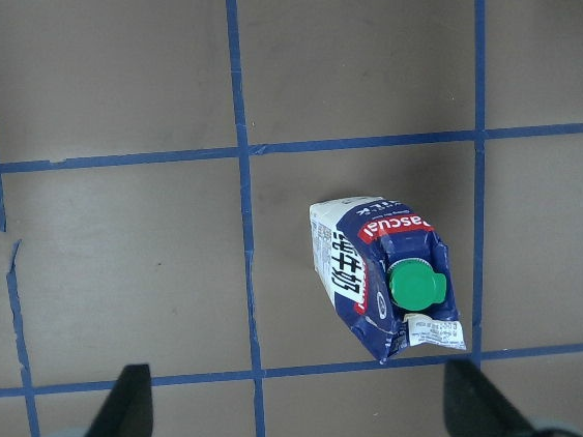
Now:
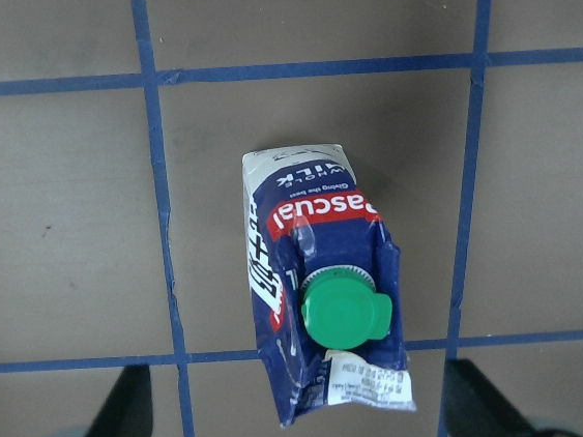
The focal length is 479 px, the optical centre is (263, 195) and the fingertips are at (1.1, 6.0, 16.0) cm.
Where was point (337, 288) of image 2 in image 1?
[411, 270]
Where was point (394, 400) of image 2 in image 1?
[452, 340]
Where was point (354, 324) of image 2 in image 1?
[423, 293]
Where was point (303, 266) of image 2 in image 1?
[388, 259]
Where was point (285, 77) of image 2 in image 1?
[340, 148]
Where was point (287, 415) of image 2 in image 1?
[384, 355]
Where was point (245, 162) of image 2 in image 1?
[314, 210]
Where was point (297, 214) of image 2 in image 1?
[380, 228]
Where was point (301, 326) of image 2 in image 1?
[390, 296]
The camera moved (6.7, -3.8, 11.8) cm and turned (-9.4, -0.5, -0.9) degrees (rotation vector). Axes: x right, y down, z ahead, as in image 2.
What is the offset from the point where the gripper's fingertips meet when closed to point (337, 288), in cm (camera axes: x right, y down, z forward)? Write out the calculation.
In image 1: (411, 270)
Lens distortion: small
With the camera's turn undone = (411, 270) rotated by (9.4, 0.5, 0.9) degrees = (413, 193)
Parallax in y = 193 - 288 = -95 px
Pixels from centre = 193 - 195 = -2 px
Depth = (focal length * move down - pixels from centre * move ahead) / parallax = (479 * (-3.8) - (-2) * 11.8) / (-95) = (-1820.2 - (-23.6)) / (-95) = -1796.6 / (-95) = 18.9 cm
Right of the camera = (x - centre x) * depth / focal length = (337 - 263) * 18.9 / 479 = 2.9 cm
Down from the camera = (y - centre y) * depth / focal length = (288 - 195) * 18.9 / 479 = 3.7 cm
From the fingertips = (right, down, depth) - fingertips = (2.9, 3.7, 18.9) - (1.1, 6.0, 16.0) = (1.8, -2.3, 2.9) cm
Between the fingers? no
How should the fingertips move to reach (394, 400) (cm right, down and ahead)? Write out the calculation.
In image 1: (452, 340)
Lens distortion: small
With the camera's turn undone = (452, 340) rotated by (9.4, 0.5, 0.9) degrees = (448, 261)
Parallax in y = 261 - 400 = -139 px
Pixels from centre = 261 - 195 = 66 px
Depth = (focal length * move down - pixels from centre * move ahead) / parallax = (479 * (-3.8) - 66 * 11.8) / (-139) = (-1820.2 - 778.8) / (-139) = -2599 / (-139) = 18.7 cm
Right of the camera = (x - centre x) * depth / focal length = (394 - 263) * 18.7 / 479 = 5.1 cm
Down from the camera = (y - centre y) * depth / focal length = (400 - 195) * 18.7 / 479 = 8.0 cm
From the fingertips = (right, down, depth) - fingertips = (5.1, 8.0, 18.7) - (1.1, 6.0, 16.0) = (4.0, 2.0, 2.7) cm
Between the fingers? no
